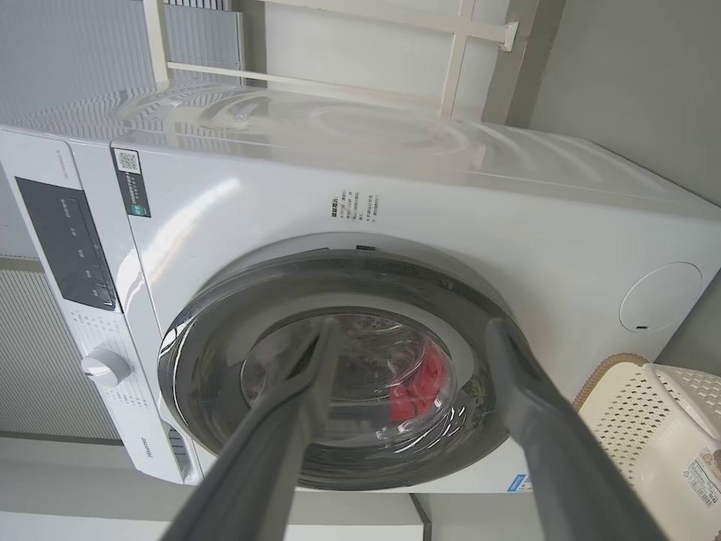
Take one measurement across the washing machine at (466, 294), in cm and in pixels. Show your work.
Real size ≈ 75.4 cm
Edge pixels: (48, 278), (693, 303)
Size in the image = √((693 − 48)² + (303 − 278)²) = 645 px
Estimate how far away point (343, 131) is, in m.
0.45
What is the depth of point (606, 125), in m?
0.69
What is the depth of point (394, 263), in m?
0.34
